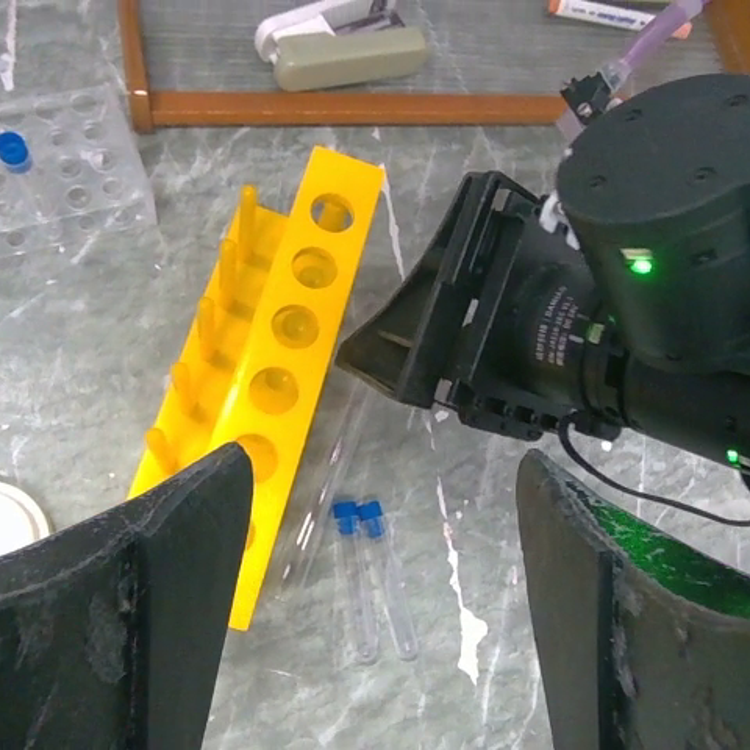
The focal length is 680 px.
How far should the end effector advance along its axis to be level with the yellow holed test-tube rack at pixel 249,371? 109 millimeters
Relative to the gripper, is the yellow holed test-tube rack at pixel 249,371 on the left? Yes
